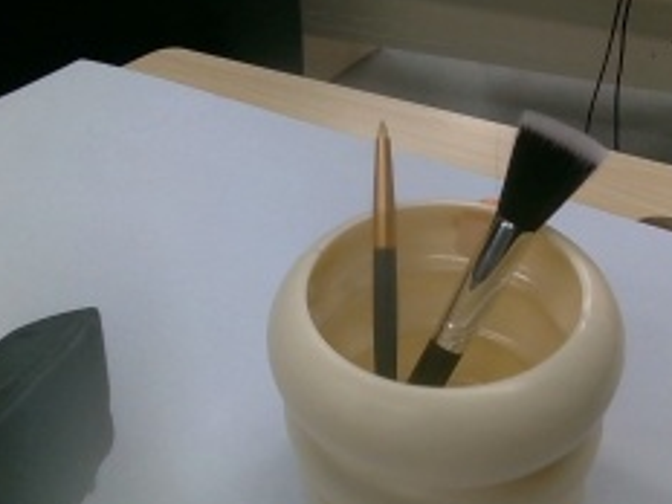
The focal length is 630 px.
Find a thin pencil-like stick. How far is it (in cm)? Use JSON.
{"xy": [383, 247], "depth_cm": 20.1}
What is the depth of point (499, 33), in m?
1.46
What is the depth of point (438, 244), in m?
0.22
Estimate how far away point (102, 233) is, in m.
0.39
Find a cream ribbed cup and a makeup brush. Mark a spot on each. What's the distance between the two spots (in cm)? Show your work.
Cream ribbed cup: pixel (444, 424), depth ≈ 15.0 cm
Makeup brush: pixel (508, 241), depth ≈ 19.3 cm
Offset in the image plane ≈ 5.4 cm
Depth offset = 19.3 - 15.0 = 4.3 cm
Straight-line distance = sqrt(offset in the image plane^2 + depth offset^2) = sqrt(5.4^2 + 4.3^2) = 6.9 cm
